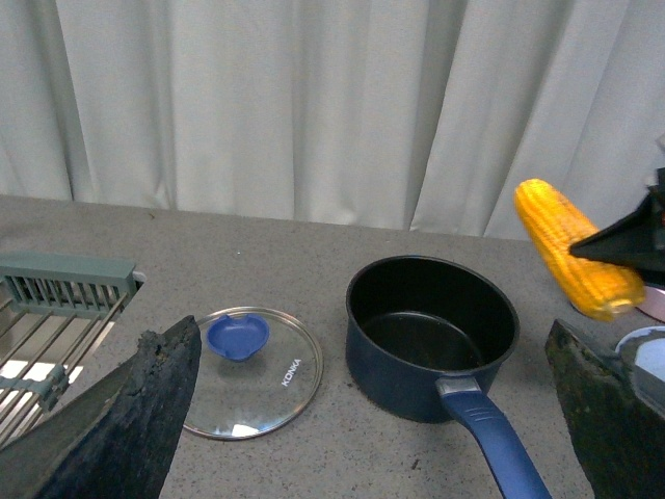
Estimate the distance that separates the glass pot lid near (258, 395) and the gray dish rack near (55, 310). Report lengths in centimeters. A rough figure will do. 39 centimetres
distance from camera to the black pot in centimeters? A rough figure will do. 49 centimetres
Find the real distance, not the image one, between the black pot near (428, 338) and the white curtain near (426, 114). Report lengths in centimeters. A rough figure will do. 33 centimetres
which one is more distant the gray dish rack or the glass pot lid the gray dish rack
